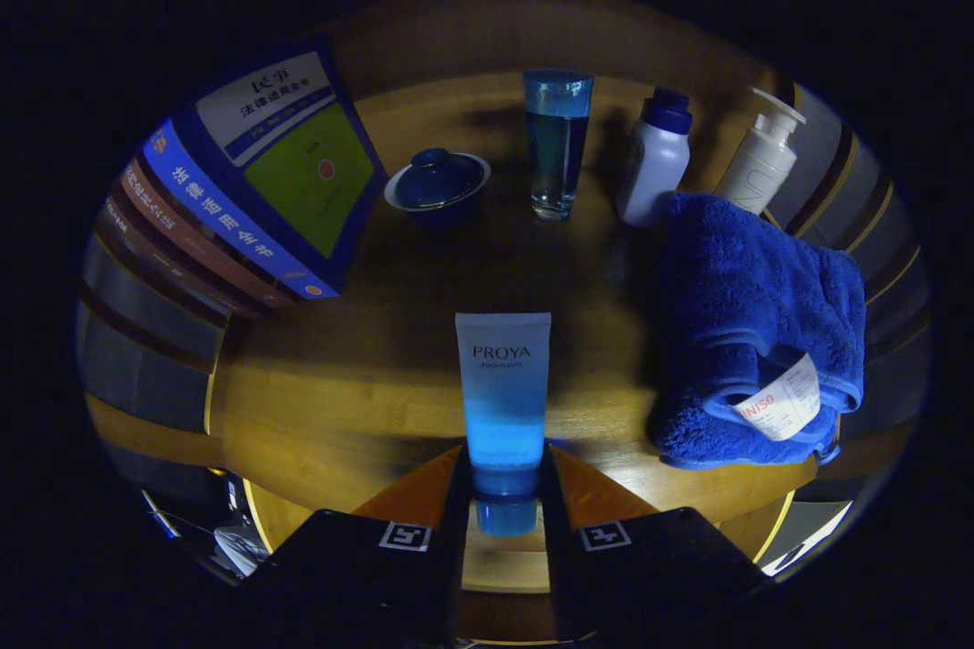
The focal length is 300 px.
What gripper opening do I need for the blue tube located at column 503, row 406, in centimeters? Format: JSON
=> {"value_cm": 3.0}
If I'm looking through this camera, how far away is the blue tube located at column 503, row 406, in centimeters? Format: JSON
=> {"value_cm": 10.5}
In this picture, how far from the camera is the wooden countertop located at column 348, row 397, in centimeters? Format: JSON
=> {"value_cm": 16.2}
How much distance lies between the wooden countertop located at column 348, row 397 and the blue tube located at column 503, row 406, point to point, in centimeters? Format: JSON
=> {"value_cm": 11.4}
